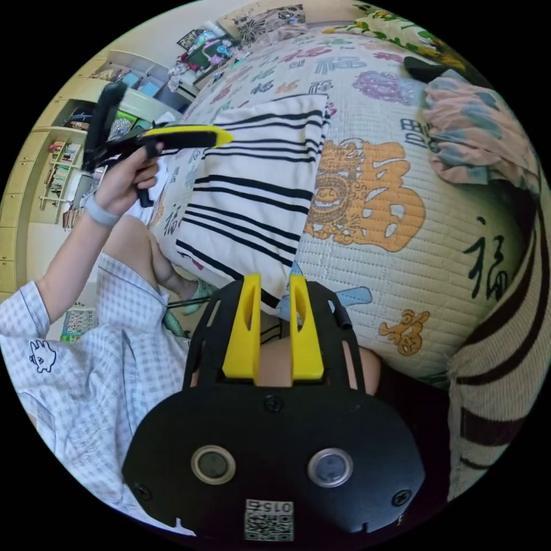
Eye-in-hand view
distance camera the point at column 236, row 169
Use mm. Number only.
256
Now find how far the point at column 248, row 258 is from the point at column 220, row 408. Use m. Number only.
0.213
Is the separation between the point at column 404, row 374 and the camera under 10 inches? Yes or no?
yes
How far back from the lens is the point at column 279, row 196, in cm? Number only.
21.4
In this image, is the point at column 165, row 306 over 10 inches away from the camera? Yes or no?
yes
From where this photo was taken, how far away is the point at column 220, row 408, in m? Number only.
0.042
